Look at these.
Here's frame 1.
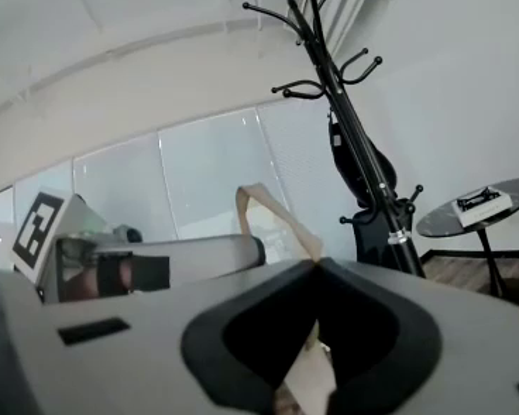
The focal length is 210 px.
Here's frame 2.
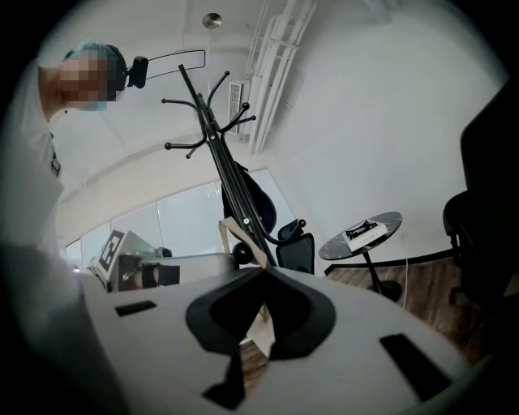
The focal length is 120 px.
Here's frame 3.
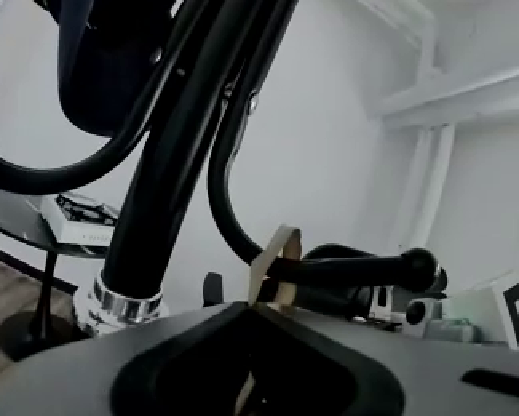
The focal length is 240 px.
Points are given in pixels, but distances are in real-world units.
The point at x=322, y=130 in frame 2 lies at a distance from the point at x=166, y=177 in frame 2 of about 9 ft.
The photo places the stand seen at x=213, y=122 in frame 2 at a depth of 1 ft.
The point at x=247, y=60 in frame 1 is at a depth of 7 ft.
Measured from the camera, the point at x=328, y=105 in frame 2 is 4 ft away.
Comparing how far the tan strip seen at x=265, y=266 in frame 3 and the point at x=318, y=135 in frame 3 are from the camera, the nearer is the tan strip seen at x=265, y=266 in frame 3.
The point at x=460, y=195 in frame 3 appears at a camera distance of 4 ft.
